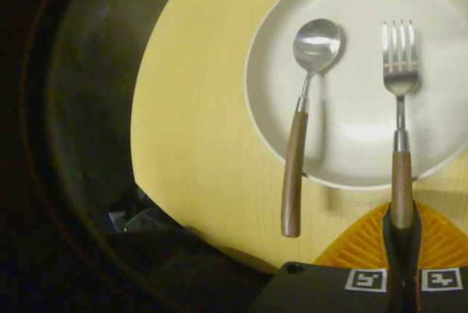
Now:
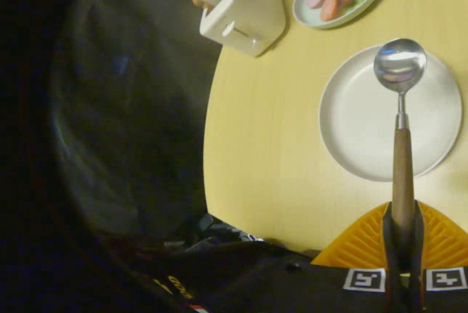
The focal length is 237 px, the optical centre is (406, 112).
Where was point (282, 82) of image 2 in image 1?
[223, 14]
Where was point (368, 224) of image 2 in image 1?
on the gripper
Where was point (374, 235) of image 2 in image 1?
on the gripper
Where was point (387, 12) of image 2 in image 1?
out of view
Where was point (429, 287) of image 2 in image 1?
on the gripper
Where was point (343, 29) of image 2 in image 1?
out of view
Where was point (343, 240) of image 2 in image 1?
on the gripper
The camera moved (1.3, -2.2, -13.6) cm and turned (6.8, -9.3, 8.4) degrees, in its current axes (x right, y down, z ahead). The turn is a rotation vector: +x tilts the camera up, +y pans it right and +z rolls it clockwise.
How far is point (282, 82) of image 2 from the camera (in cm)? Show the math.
In image 1: (223, 14)
Lens distortion: too large to triangulate
Depth by eye ≈ 41.1 cm
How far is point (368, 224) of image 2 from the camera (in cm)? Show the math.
In image 1: it moves with the camera, so can't triangulate
Depth by eye ≈ 11.0 cm
